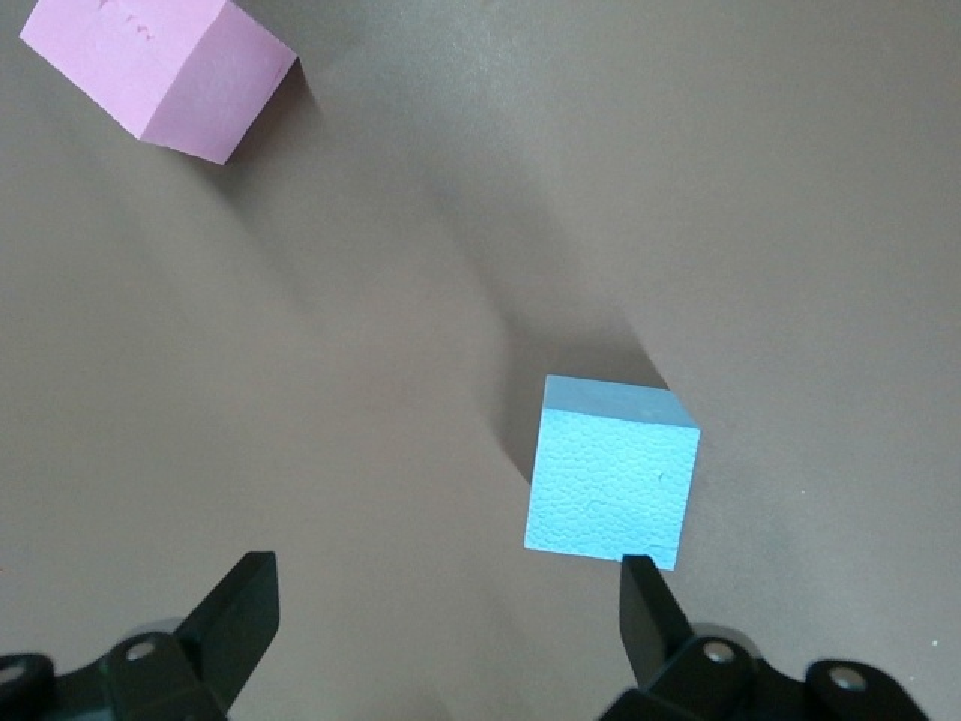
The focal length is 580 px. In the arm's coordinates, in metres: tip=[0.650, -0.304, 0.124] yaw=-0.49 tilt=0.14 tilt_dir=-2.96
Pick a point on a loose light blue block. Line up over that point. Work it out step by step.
Loose light blue block: at (614, 487)
Spot straight below the gripper: (492, 446)
Error right in the image ≈ 0.053 m
Error up in the image ≈ 0.005 m, after correcting for the viewing angle (in raw pixels, the point is below the landing spot)
Image right, in the arm's axes = (cos(yaw), sin(yaw)) = (cos(-0.49), sin(-0.49)) = (0.882, -0.471)
Image up, in the arm's axes = (-sin(yaw), cos(yaw)) = (0.471, 0.882)
Move = error right × image right + error up × image up = 0.053 × (0.882, -0.471) + 0.005 × (0.471, 0.882) = (0.049, -0.021) m
New position = tip + move = (0.650, -0.304) + (0.049, -0.021) = (0.699, -0.325) m
Distance to move = √(0.049² + (-0.021)²) = 0.053 m
Lined up before the move (within 0.02 m)? 0.053 ≥ 0.02, so no
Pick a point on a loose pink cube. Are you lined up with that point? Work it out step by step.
Loose pink cube: at (167, 77)
Spot straight below the gripper: (492, 446)
Error right in the image ≈ -0.114 m
Error up in the image ≈ 0.161 m
Image right, in the arm's axes = (cos(yaw), sin(yaw)) = (cos(-0.49), sin(-0.49)) = (0.882, -0.471)
Image up, in the arm's axes = (-sin(yaw), cos(yaw)) = (0.471, 0.882)
Move = error right × image right + error up × image up = -0.114 × (0.882, -0.471) + 0.161 × (0.471, 0.882) = (-0.025, 0.196) m
New position = tip + move = (0.650, -0.304) + (-0.025, 0.196) = (0.625, -0.108) m
Distance to move = √((-0.025)² + 0.196²) = 0.198 m
Lined up (within 0.02 m)? 0.198 ≥ 0.02, so no
